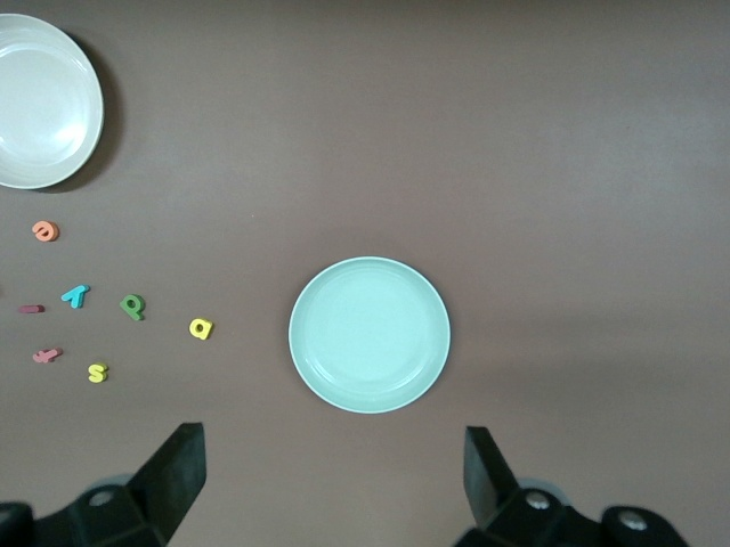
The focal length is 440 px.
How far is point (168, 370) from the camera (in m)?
0.582
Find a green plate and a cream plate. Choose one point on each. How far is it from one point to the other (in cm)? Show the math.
Green plate: at (370, 335), depth ≈ 56.4 cm
Cream plate: at (45, 103), depth ≈ 53.6 cm
Gap in the image plane ≈ 49.2 cm
Depth gap = 56.4 - 53.6 = 2.8 cm
Distance = √(gap in the image plane² + depth gap²) = √(49.2² + 2.8²) = 49.3 cm
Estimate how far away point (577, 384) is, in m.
0.570
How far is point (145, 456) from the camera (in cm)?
59.8
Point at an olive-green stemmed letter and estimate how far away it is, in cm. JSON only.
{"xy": [132, 307], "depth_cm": 57.3}
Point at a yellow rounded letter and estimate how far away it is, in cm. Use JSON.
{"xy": [201, 329], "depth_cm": 57.3}
